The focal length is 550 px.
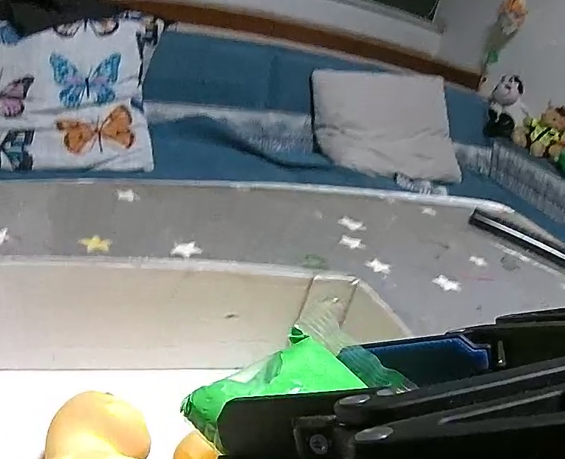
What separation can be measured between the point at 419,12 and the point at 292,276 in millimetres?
3006

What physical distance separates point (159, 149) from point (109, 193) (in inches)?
46.65

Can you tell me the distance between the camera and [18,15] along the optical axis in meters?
1.346

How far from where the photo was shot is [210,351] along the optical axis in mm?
305

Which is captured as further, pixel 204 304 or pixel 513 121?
pixel 513 121

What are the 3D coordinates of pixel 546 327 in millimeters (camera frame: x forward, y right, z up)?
(160, 85, -29)

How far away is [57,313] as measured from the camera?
0.865 ft

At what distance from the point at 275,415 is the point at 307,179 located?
160.8 cm

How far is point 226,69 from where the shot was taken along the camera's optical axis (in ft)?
6.135

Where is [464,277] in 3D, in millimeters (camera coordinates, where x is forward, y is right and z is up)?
(529, 182, -44)

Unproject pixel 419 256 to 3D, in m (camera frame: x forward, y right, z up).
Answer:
(0.547, 0.139, -0.025)

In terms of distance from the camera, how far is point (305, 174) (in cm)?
176.9

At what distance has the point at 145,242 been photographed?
1.438 feet

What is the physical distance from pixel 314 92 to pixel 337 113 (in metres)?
0.117

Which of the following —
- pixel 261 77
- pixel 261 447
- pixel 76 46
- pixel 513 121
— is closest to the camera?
pixel 261 447

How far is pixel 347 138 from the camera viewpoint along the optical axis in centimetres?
200.9

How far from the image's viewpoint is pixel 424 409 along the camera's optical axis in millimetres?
98

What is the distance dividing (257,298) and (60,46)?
1362 mm

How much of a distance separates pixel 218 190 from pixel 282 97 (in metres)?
1.495

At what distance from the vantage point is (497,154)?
232.5cm

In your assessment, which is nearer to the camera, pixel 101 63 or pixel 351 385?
pixel 351 385

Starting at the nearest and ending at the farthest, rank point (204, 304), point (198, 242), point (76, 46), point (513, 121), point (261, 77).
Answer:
point (204, 304) < point (198, 242) < point (76, 46) < point (261, 77) < point (513, 121)

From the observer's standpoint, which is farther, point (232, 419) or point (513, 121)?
point (513, 121)
